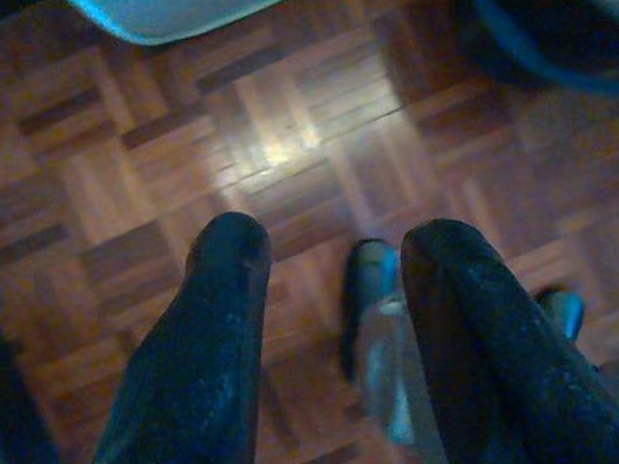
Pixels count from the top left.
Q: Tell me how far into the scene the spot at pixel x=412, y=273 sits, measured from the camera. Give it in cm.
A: approximately 9.9 cm
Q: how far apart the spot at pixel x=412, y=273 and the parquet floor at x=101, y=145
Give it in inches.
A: approximately 24.9 in
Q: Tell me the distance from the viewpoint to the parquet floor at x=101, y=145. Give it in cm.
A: approximately 63.9 cm
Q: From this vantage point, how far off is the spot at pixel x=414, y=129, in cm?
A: approximately 63.7 cm
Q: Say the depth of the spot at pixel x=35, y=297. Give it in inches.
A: approximately 25.7 in
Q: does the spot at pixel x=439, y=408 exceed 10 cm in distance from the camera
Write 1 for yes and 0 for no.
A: 0
